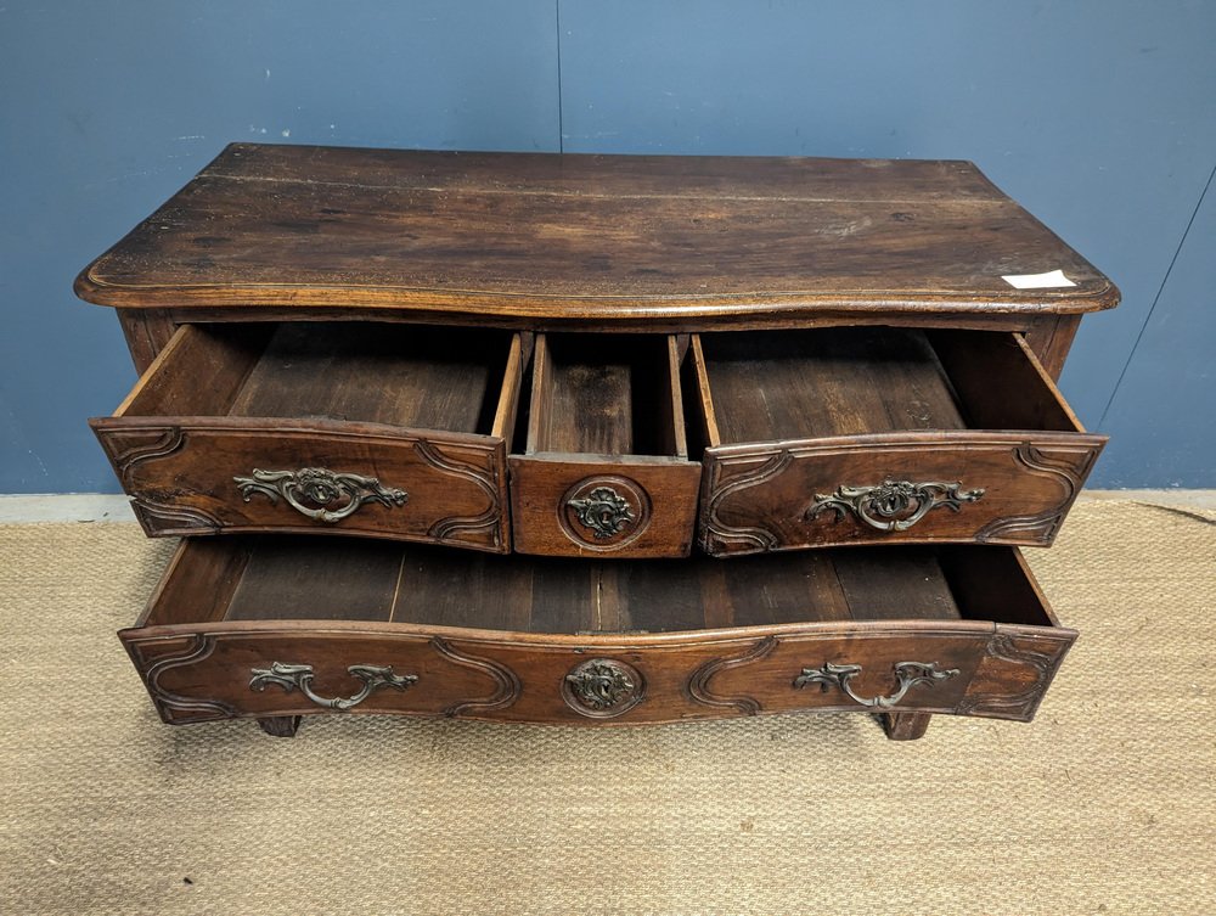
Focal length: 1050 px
(1) How far off is the walnut dresser from whoever took this picture? Tell me briefly.
Solution: The walnut dresser lies at roughly 1.33 meters from the camera.
(2) Checking: how far is the walnut dresser at [595, 437] from the carved oval rosette at [604, 512]? Tell me briefly.
Solution: The walnut dresser at [595, 437] and the carved oval rosette at [604, 512] are 0.19 meters apart.
(3) In this picture, how far from the camera is the open lower drawer at [594, 630]? Tell me briefly.
Solution: The camera sees the open lower drawer at [594, 630] at a depth of 1.37 meters.
